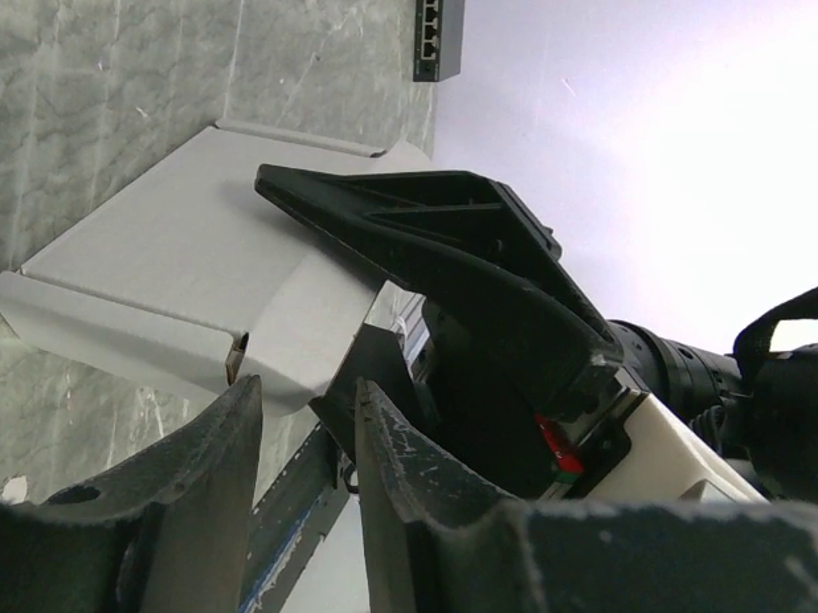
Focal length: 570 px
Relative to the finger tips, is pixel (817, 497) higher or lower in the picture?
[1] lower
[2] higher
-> [1]
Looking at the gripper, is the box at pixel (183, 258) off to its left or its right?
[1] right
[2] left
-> [2]
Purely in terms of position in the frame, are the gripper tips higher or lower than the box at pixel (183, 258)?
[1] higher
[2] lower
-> [2]
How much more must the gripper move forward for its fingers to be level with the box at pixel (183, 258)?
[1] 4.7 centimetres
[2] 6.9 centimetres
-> [1]
